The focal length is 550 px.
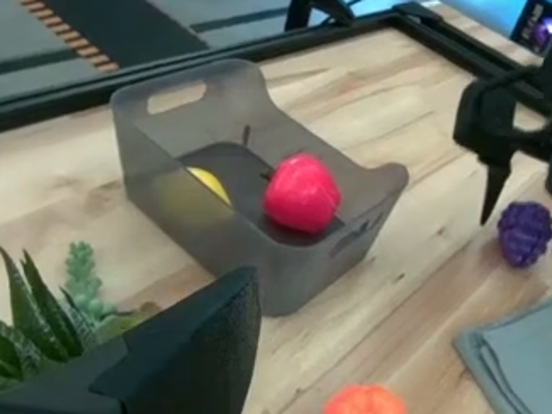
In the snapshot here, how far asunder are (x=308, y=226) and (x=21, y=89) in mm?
1940

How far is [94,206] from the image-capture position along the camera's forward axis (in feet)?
1.45

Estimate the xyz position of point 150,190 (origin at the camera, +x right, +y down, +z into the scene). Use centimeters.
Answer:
(-8.9, -1.2, 41.7)

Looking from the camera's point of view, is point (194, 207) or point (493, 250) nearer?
point (194, 207)

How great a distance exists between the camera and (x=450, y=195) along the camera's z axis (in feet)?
1.73

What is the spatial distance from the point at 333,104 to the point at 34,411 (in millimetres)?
586

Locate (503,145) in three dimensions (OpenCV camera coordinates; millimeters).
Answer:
(178, -49, 410)

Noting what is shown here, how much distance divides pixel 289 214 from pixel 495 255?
0.20 m

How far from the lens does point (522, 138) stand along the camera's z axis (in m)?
0.41

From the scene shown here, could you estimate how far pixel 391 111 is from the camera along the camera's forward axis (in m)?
0.62

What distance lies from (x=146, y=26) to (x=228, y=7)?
1.664 feet

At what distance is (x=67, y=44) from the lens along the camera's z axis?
2370mm

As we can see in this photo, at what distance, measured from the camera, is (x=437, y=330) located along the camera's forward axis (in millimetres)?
403

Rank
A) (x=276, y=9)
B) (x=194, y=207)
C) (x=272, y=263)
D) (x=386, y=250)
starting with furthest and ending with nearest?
(x=276, y=9)
(x=386, y=250)
(x=194, y=207)
(x=272, y=263)

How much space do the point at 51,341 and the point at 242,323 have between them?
171 millimetres

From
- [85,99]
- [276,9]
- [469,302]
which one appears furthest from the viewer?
[276,9]

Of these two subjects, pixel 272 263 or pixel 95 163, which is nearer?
pixel 272 263

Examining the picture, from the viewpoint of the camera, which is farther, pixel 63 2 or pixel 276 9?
pixel 276 9

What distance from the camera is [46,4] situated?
2.60 m

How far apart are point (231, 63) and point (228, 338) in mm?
411

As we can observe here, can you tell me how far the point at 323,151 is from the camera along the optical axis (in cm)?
45.4

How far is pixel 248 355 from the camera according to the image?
10.0cm

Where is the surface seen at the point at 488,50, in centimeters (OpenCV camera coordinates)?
(31.9, -23.7, 78.5)
